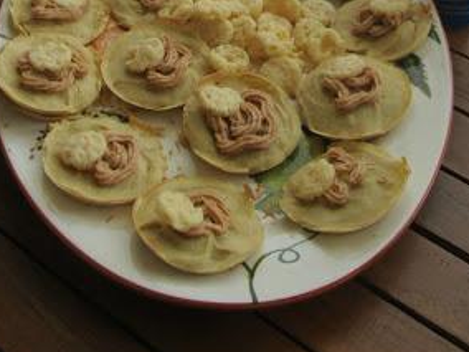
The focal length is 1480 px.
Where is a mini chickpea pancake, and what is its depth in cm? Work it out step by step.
Pixel: (345, 187)
Edges: (281, 209), (408, 166)
Span in the image = sqrt((408 - 281)^2 + (209 - 166)^2) = 134 px
Actual span ≈ 7.7 cm
Depth = focal length * actual span / span in the image = 1480 * 7.7 / 134 = 85.0 cm
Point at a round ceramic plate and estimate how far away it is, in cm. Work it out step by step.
Pixel: (283, 238)
Edges: (42, 212), (445, 142)
Span in the image = sqrt((445 - 42)^2 + (212 - 142)^2) = 409 px
Actual span ≈ 23.2 cm
Depth = focal length * actual span / span in the image = 1480 * 23.2 / 409 = 84.0 cm
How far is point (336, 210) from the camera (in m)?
0.846
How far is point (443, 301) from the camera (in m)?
0.843
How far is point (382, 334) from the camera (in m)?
0.829
